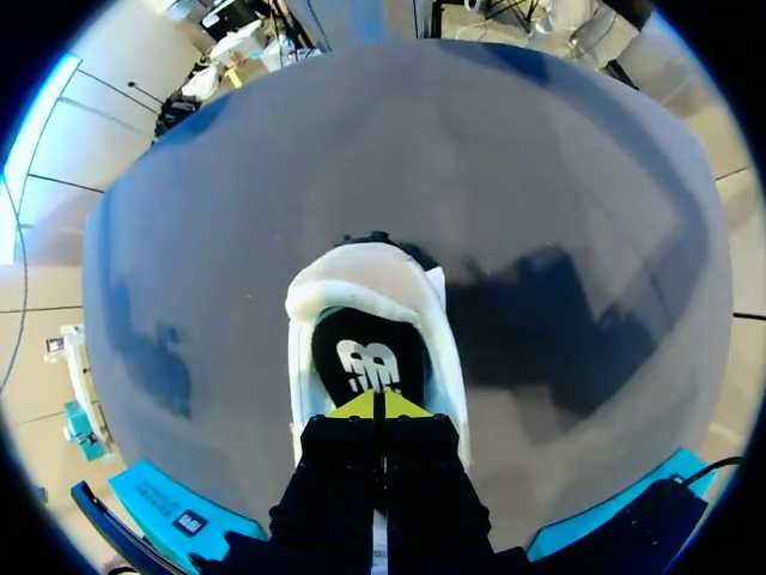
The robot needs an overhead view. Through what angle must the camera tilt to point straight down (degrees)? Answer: 8
